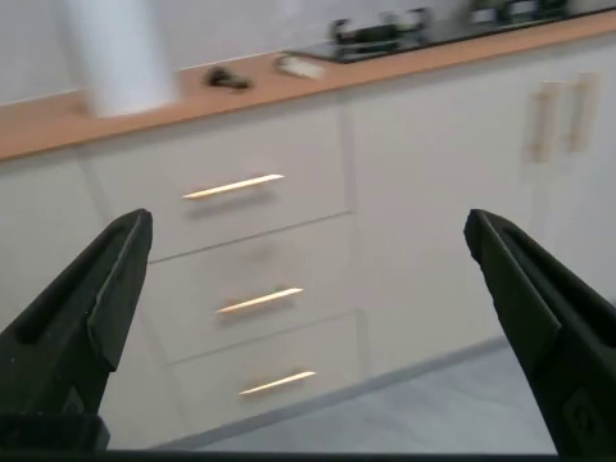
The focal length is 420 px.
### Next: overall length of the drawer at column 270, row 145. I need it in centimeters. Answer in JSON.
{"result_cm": 37.3}

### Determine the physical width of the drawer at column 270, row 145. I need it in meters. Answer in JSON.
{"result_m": 0.202}

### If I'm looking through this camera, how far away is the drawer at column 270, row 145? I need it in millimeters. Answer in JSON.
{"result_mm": 653}

